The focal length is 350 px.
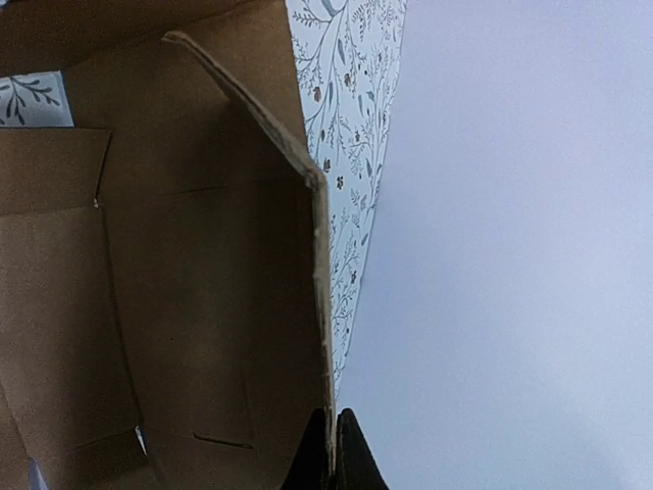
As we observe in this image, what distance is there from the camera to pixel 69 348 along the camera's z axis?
12.1 cm

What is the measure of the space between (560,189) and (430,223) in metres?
0.201

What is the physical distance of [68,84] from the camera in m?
0.110

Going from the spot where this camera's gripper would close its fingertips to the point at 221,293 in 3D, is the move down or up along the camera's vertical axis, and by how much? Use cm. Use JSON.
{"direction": "up", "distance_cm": 3.3}

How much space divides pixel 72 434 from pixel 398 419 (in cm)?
44.4

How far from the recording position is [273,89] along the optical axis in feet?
0.325

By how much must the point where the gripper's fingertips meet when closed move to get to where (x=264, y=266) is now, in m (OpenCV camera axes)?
(-0.024, -0.044, 0.029)

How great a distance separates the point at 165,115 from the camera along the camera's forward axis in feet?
0.373

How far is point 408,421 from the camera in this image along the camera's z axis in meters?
0.455

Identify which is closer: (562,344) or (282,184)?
(282,184)

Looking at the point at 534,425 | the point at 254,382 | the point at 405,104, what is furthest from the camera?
the point at 405,104

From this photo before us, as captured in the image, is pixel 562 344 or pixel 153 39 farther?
pixel 562 344

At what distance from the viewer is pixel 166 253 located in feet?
0.430

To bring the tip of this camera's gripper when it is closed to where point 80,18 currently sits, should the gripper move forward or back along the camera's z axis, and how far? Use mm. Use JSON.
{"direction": "back", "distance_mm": 22}

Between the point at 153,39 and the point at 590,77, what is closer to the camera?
the point at 153,39

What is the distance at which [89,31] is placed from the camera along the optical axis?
8.2 centimetres

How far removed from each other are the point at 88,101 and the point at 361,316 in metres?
0.450

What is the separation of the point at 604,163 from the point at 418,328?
14.55 inches

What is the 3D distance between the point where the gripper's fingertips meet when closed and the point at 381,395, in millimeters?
427

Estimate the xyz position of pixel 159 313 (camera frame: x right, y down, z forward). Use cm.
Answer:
(-7.4, 3.1, 13.8)

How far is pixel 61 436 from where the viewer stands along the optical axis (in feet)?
0.365

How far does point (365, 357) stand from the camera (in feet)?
1.617

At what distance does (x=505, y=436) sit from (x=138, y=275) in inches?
19.54

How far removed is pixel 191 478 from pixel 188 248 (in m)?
0.136

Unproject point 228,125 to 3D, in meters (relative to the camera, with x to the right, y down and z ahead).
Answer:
(-0.035, -0.041, 0.112)

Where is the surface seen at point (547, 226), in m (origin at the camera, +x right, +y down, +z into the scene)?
(0.302, -0.024, 0.416)

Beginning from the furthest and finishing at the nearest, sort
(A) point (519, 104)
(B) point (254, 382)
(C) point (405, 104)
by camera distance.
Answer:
(C) point (405, 104)
(A) point (519, 104)
(B) point (254, 382)
